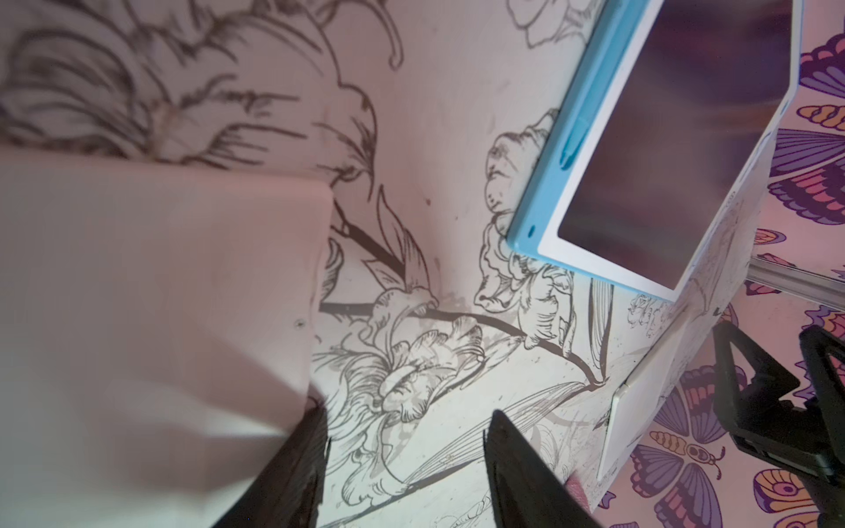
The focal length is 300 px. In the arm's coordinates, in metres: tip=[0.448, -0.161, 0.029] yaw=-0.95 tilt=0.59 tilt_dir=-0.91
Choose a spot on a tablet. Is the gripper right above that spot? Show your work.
Tablet: at (685, 83)
Going straight down, the gripper lands at: (387, 394)
Gap right in the image ≈ 0.147 m
Gap up in the image ≈ 0.095 m
Image right, in the arm's axes = (cos(yaw), sin(yaw)) = (cos(-0.95), sin(-0.95)) = (0.582, -0.813)
Image up, in the arm's axes = (-sin(yaw), cos(yaw)) = (0.813, 0.582)
Move = gap right × image right + gap up × image up = 0.147 × (0.582, -0.813) + 0.095 × (0.813, 0.582) = (0.163, -0.064) m
Goal = tip + move = (0.448, -0.161) + (0.163, -0.064) = (0.611, -0.225) m
Distance to move = √(0.163² + (-0.064)²) = 0.175 m
Lined up (within 0.02 m)? 0.175 ≥ 0.02, so no
